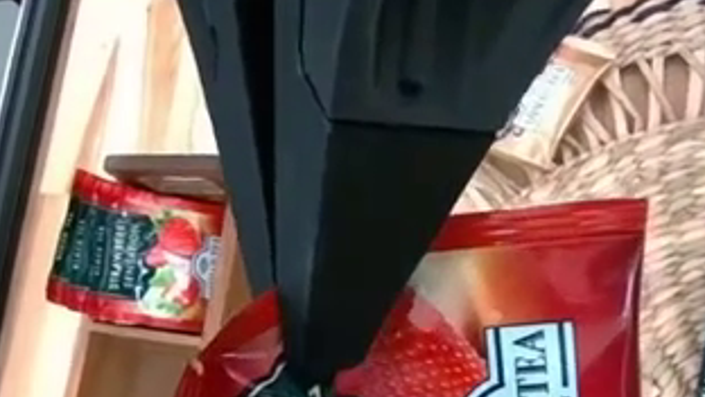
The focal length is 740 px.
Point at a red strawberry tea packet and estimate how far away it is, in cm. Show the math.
Pixel: (136, 251)
Edge pixels: (58, 238), (210, 275)
Apparent size = √((210 − 58)² + (275 − 238)²) = 156 px
Actual size ≈ 7.2 cm
Depth = focal length × actual size ÷ apparent size = 740 × 7.2 ÷ 156 = 34.2 cm
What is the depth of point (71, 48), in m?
0.458
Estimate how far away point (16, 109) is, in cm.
44.4
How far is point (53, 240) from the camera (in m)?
0.434
